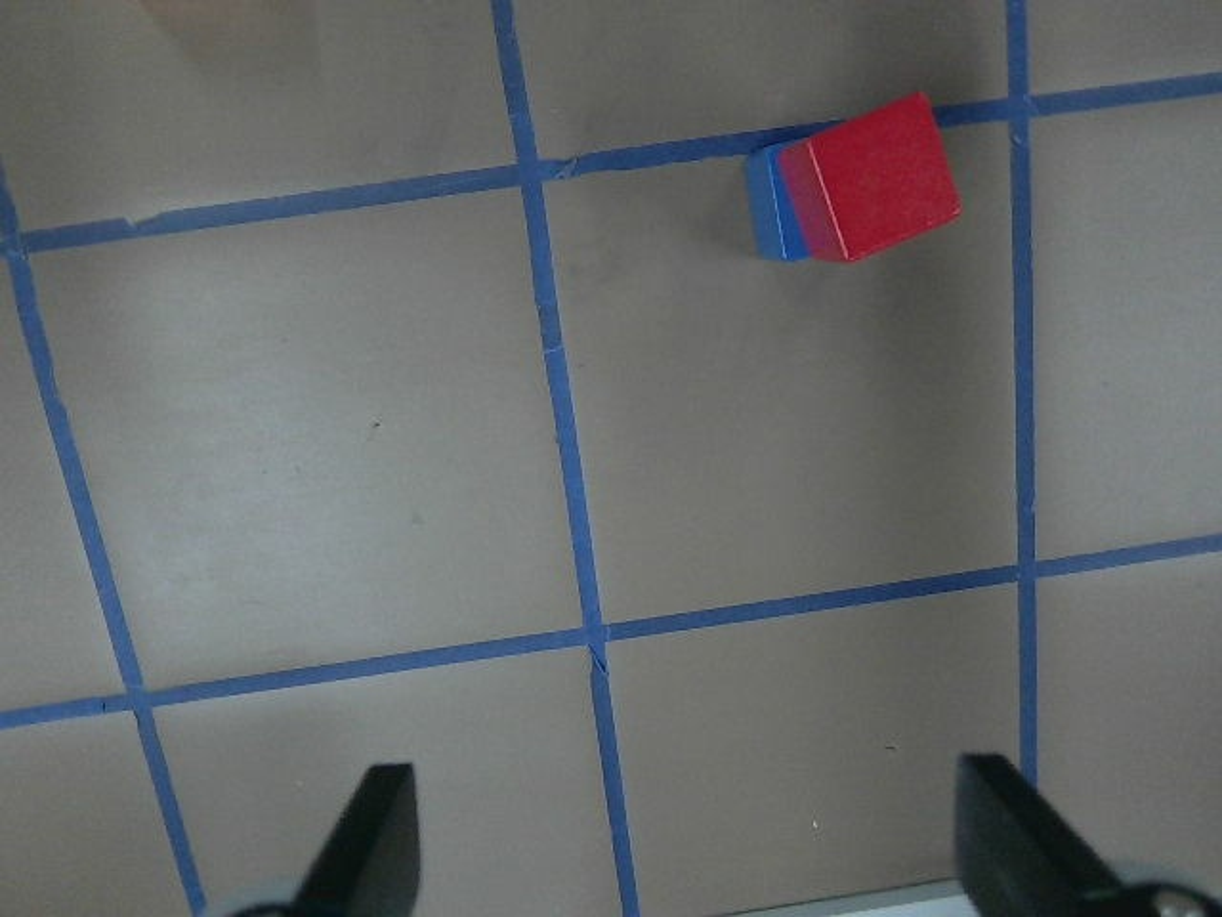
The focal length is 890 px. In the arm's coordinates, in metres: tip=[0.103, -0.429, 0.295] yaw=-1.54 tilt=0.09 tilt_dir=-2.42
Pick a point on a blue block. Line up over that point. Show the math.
Blue block: at (778, 234)
Spot straight below the gripper: (609, 474)
Gap right in the image ≈ 0.075 m
Gap up in the image ≈ 0.115 m
Image right, in the arm's axes = (cos(yaw), sin(yaw)) = (cos(-1.54), sin(-1.54)) = (0.031, -1.000)
Image up, in the arm's axes = (-sin(yaw), cos(yaw)) = (1.000, 0.031)
Move = gap right × image right + gap up × image up = 0.075 × (0.031, -1.000) + 0.115 × (1.000, 0.031) = (0.117, -0.071) m
Goal = tip + move = (0.103, -0.429) + (0.117, -0.071) = (0.220, -0.500) m
Distance to move = √(0.117² + (-0.071)²) = 0.137 m
Lined up before the move (within 0.02 m)? 0.137 ≥ 0.02, so no
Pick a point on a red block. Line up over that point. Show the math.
Red block: at (871, 186)
Spot straight below the gripper: (609, 474)
Gap right in the image ≈ 0.099 m
Gap up in the image ≈ 0.128 m
Image right, in the arm's axes = (cos(yaw), sin(yaw)) = (cos(-1.54), sin(-1.54)) = (0.031, -1.000)
Image up, in the arm's axes = (-sin(yaw), cos(yaw)) = (1.000, 0.031)
Move = gap right × image right + gap up × image up = 0.099 × (0.031, -1.000) + 0.128 × (1.000, 0.031) = (0.131, -0.095) m
Goal = tip + move = (0.103, -0.429) + (0.131, -0.095) = (0.234, -0.524) m
Distance to move = √(0.131² + (-0.095)²) = 0.162 m
Lined up before the move (within 0.02 m)? 0.162 ≥ 0.02, so no
